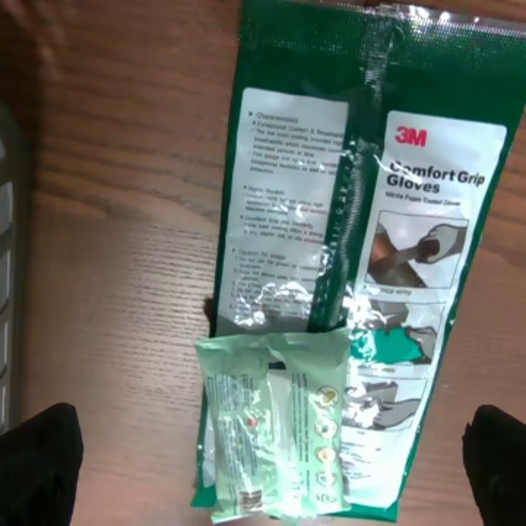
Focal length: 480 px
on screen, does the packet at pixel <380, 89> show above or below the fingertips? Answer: above
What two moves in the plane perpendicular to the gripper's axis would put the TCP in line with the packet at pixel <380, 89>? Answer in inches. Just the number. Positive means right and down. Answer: +2.1, -1.9
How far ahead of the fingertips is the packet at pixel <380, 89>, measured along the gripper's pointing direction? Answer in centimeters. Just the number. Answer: 16.6
